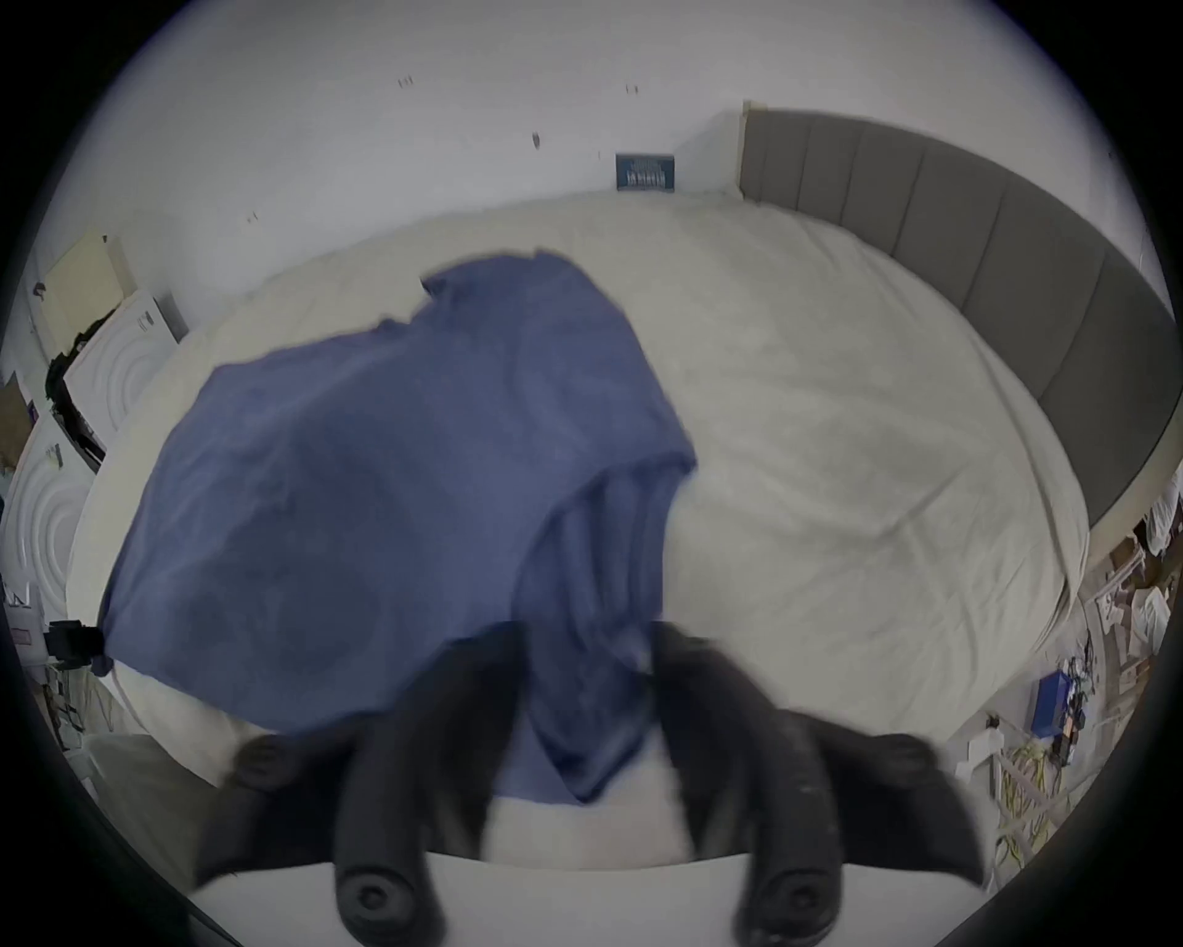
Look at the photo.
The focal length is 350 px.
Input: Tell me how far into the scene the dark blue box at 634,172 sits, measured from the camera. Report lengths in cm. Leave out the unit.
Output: 77.5
